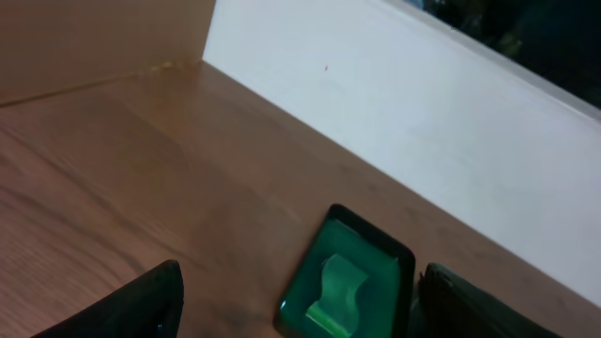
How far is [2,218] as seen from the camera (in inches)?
14.69

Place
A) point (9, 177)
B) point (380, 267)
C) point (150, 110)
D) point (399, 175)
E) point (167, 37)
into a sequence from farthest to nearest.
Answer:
point (399, 175) → point (167, 37) → point (150, 110) → point (380, 267) → point (9, 177)

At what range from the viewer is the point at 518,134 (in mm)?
679

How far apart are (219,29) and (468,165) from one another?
0.748 m

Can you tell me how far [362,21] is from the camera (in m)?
0.695

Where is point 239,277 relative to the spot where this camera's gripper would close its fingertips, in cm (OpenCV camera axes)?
(-9.0, 12.4, 34.9)

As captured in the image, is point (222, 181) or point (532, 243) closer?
point (222, 181)

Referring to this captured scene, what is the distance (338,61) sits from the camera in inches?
29.76

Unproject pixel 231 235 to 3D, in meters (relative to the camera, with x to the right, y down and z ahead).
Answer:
(-0.115, 0.106, 0.492)

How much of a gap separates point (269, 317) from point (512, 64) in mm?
684

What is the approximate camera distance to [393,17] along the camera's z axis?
2.189 feet

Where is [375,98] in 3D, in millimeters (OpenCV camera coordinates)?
(182, -179, 764)

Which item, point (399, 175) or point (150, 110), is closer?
point (150, 110)

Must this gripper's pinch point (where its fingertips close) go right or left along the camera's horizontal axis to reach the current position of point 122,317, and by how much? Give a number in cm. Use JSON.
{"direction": "left", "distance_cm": 3.7}

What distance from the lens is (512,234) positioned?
0.792 meters

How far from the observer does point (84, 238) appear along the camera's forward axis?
1.294 ft

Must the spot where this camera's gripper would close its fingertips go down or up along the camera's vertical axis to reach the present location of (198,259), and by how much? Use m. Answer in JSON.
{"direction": "down", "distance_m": 0.096}

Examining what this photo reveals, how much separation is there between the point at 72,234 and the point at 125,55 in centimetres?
42.5

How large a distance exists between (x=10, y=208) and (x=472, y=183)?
2.921 ft

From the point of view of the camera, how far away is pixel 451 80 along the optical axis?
0.681 metres

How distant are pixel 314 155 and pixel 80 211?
493 millimetres

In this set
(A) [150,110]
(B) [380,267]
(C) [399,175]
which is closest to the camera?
(B) [380,267]

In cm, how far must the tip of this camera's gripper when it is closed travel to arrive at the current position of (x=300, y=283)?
39.7

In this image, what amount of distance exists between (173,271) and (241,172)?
0.534 meters

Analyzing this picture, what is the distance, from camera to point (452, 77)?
2.222 ft

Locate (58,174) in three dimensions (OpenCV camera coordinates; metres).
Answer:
(-0.361, 0.007, 0.447)

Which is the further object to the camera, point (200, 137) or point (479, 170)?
point (479, 170)
